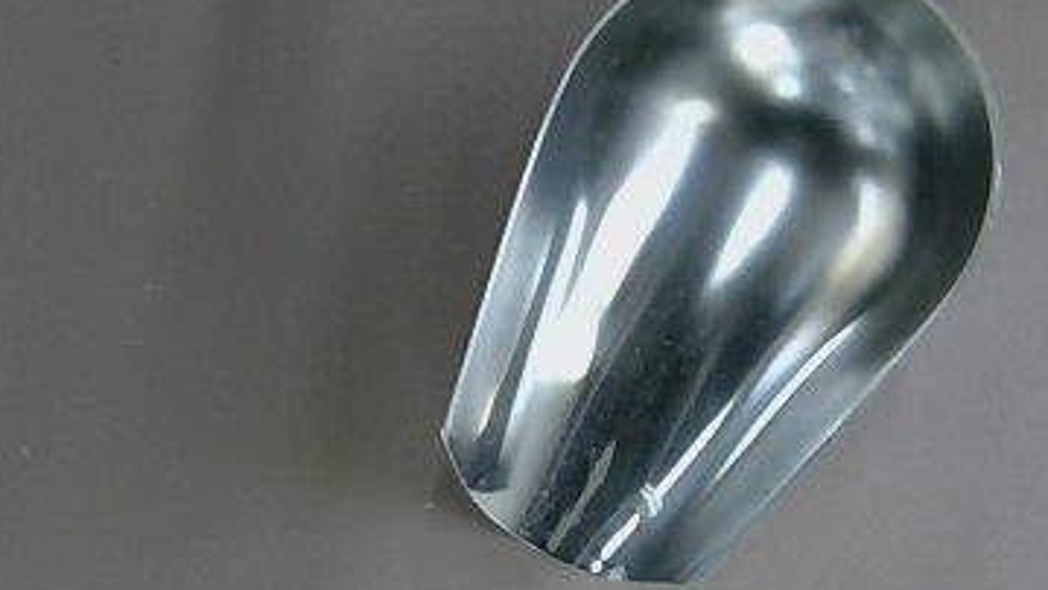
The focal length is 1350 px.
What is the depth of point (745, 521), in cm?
30.9
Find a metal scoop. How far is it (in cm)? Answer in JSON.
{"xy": [728, 255], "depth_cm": 30.8}
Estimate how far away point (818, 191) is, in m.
0.31
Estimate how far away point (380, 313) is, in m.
0.33
